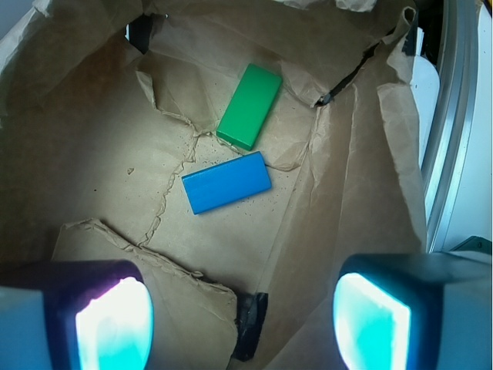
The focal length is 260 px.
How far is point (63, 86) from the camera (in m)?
0.175
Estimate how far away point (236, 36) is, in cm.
19.8
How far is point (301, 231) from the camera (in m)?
0.196
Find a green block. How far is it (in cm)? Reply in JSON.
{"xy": [245, 115], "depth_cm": 20.1}
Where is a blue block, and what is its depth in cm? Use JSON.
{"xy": [229, 181], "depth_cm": 19.8}
